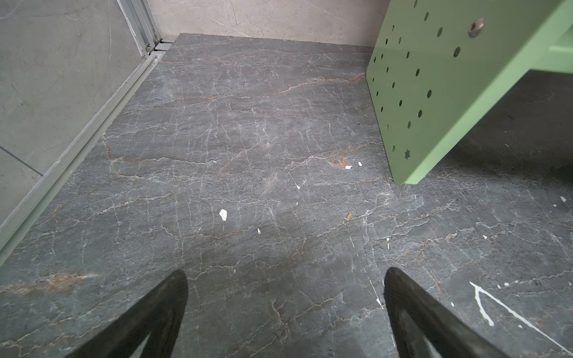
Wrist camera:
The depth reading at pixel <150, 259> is 0.150m.
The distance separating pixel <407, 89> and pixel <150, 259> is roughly 0.258m.
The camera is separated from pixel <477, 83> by 0.116m.
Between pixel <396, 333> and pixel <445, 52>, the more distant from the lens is pixel <445, 52>.
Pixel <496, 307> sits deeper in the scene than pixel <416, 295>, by 0.068m.
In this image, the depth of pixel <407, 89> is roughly 0.189m.
